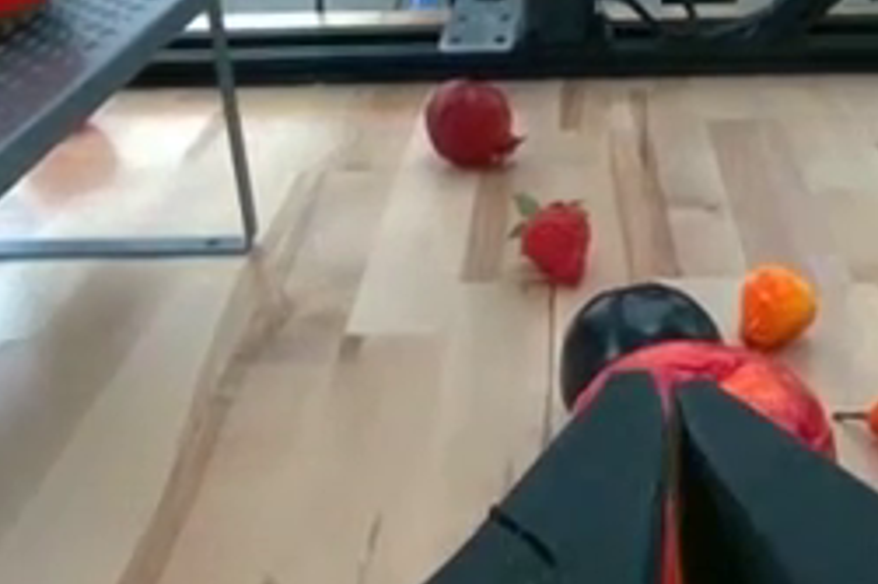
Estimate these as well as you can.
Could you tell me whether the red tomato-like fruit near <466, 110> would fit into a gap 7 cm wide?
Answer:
yes
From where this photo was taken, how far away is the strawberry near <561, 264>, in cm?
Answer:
55
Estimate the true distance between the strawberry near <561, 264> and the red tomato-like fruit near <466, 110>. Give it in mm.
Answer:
146
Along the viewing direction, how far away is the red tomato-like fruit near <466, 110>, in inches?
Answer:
26
